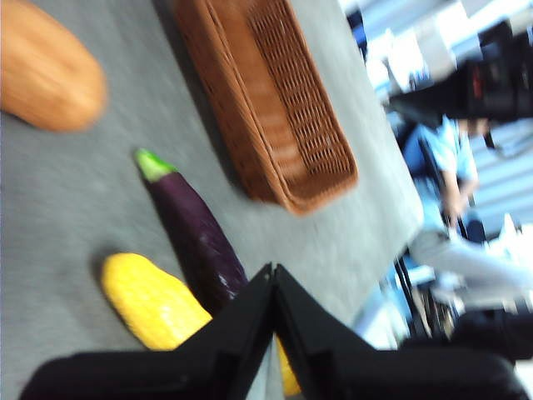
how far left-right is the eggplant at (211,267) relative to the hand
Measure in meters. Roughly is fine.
Estimate: 0.05 meters to the left.
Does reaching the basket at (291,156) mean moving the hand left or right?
Right, no doubt.
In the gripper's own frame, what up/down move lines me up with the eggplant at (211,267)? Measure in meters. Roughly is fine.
Move the gripper 0.07 meters down.
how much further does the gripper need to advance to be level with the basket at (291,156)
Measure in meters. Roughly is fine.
Around 0.35 meters forward.
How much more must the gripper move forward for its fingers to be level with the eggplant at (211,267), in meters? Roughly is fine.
Roughly 0.13 meters ahead of the tips.
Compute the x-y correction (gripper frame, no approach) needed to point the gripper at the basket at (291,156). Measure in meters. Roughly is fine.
Shift 0.02 meters to the right and 0.04 meters down.
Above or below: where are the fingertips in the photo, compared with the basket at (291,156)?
In the photo, the fingertips are below the basket at (291,156).
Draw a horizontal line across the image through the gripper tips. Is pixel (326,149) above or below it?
Pixel (326,149) appears above the gripper tips in the image.
